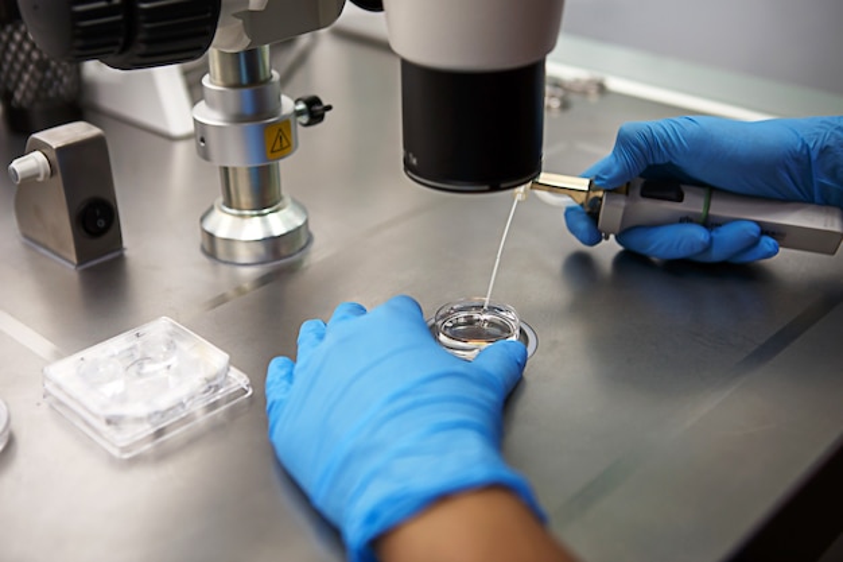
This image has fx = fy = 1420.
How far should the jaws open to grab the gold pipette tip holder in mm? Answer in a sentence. I'd put it at 10 mm.
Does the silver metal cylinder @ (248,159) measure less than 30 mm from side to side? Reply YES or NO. NO
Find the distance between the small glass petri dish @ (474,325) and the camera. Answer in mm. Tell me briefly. 663 mm or so.
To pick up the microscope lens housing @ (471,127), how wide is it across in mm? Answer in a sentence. It measures about 55 mm.
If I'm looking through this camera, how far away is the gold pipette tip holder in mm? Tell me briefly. Looks like 717 mm.
